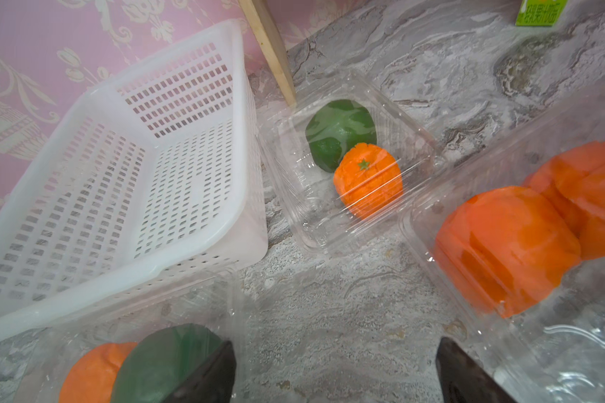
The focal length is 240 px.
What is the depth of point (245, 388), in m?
0.20
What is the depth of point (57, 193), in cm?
30.0
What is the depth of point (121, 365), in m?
0.17
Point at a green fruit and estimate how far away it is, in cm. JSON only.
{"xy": [339, 131], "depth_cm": 23.2}
